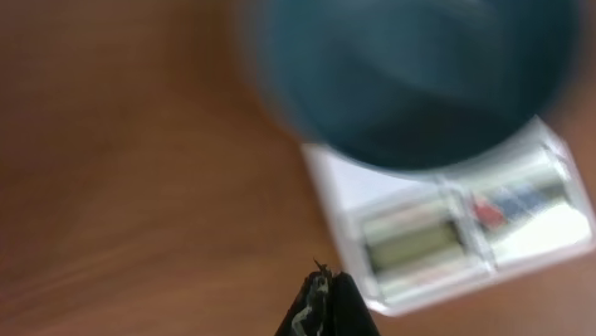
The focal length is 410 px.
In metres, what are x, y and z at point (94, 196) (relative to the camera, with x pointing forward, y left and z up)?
(0.304, 0.143, -0.020)

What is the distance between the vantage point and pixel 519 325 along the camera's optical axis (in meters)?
0.248

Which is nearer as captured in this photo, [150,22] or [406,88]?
[406,88]

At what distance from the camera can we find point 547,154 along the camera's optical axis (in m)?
0.246

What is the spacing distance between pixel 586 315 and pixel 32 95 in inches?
16.60

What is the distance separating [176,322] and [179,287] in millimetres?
22

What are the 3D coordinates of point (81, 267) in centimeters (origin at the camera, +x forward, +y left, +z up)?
(29.5, 14.6, -6.7)

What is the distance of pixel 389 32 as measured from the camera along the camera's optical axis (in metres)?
0.260

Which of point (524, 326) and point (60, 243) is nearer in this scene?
point (524, 326)

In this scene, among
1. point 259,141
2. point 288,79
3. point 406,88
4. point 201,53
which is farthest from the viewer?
point 201,53

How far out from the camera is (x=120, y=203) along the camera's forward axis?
0.986ft

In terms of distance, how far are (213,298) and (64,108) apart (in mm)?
183

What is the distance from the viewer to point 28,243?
30.4cm

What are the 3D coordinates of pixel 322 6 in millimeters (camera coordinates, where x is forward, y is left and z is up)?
(251, -16, 101)

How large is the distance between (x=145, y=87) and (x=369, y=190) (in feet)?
0.613

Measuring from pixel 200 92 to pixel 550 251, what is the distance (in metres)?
0.267

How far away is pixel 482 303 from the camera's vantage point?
0.254m

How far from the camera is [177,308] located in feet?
0.917

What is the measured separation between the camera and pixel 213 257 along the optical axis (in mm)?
283

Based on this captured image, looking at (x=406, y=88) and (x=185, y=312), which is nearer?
(x=406, y=88)

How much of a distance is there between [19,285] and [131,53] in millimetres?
180

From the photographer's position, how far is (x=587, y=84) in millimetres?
272

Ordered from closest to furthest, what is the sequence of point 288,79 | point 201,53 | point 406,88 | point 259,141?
point 288,79 → point 406,88 → point 259,141 → point 201,53
